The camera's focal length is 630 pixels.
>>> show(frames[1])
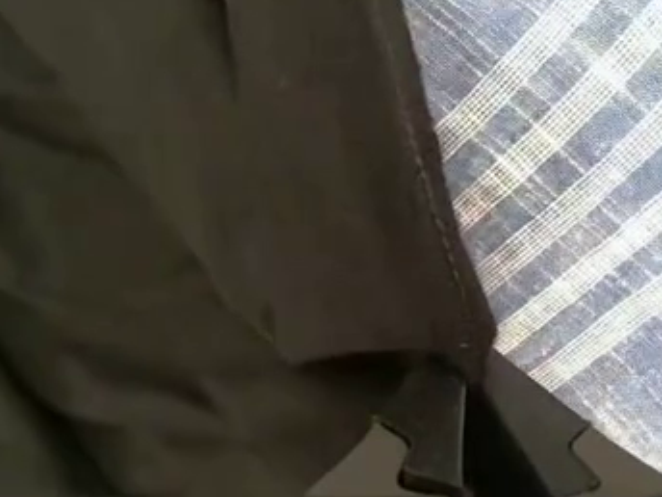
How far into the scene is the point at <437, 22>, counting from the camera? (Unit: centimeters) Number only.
15.5
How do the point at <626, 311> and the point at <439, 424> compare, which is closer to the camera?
point at <439, 424>
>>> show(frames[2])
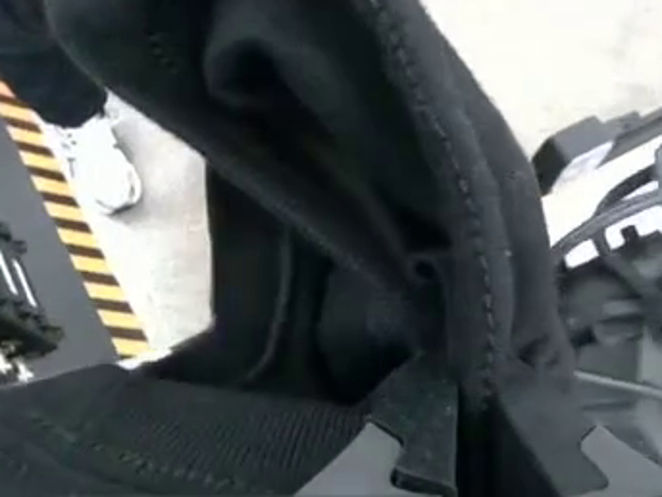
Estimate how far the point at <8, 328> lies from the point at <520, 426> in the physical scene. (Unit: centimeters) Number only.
47.7
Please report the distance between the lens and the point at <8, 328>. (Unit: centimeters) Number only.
47.3
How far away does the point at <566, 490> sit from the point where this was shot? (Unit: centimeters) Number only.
5.7
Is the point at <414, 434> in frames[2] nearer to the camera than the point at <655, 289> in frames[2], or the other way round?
point at <414, 434> in frames[2]
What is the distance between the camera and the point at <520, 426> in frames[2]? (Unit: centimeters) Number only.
7.1
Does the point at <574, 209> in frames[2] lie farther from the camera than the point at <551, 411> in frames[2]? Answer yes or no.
yes
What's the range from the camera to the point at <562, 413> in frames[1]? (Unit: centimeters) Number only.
7.5
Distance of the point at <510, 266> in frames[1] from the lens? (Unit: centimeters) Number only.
16.6
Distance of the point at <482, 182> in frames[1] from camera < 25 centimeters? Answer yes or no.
yes
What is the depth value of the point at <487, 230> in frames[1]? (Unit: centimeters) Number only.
16.5
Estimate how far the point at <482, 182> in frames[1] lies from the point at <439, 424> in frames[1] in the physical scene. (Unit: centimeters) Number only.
9.9
